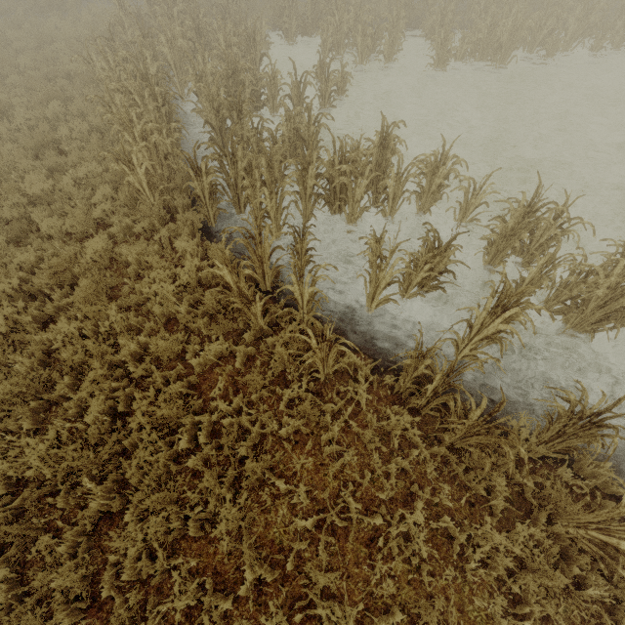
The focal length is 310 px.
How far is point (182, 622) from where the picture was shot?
3695 millimetres

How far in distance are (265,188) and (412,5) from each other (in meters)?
12.3

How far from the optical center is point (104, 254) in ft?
21.4

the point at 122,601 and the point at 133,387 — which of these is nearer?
the point at 122,601

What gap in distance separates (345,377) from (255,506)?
7.33 ft

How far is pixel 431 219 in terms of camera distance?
752 cm

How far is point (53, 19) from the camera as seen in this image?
1362 cm

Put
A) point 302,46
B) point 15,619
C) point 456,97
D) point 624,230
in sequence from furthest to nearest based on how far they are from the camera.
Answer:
point 302,46 > point 456,97 > point 624,230 > point 15,619

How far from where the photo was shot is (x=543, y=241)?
5.61 meters

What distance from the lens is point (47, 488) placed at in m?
4.30

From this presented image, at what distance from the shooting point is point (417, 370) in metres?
4.32

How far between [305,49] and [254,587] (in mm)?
17026

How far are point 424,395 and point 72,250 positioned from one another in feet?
24.3

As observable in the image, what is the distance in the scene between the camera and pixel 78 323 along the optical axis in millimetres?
5582

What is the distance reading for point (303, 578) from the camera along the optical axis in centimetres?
385

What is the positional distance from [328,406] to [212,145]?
524cm

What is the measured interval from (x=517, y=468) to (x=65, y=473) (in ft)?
20.3

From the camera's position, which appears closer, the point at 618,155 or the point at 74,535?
the point at 74,535

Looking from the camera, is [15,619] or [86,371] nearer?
[15,619]

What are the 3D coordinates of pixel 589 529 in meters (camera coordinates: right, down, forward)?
(3.06, 2.40, 3.45)

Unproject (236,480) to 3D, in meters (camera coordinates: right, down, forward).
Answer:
(-1.07, 2.39, 4.44)

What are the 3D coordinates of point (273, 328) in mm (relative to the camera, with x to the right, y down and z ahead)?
(-693, 290, 5617)

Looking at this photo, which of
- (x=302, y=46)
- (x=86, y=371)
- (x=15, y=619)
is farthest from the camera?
(x=302, y=46)
